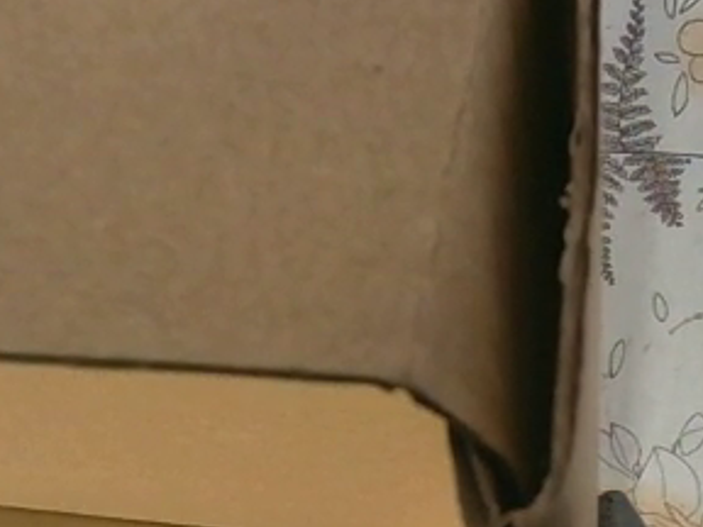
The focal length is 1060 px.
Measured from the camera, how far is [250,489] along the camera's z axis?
0.771ft

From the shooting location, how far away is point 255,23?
0.071m

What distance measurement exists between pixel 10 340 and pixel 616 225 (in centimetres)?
18.3

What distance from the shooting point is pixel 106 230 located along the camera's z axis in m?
0.065

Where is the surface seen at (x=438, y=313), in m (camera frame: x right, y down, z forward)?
(0.005, 0.003, 0.061)

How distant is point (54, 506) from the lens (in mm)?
259

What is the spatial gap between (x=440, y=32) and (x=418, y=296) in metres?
0.019

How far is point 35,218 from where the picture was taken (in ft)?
0.218

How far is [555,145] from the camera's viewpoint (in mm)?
81

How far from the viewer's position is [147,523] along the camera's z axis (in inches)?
10.12

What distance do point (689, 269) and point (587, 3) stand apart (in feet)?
0.512

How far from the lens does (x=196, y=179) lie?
66 mm

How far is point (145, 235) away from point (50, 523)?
0.216 meters

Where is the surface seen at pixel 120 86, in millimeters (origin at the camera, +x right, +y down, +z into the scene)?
(-13, -11, 71)

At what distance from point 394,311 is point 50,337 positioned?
0.061 ft

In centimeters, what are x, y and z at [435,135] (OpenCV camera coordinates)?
(0.5, -0.8, 6.5)

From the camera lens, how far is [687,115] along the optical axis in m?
0.221

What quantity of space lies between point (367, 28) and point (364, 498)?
170mm
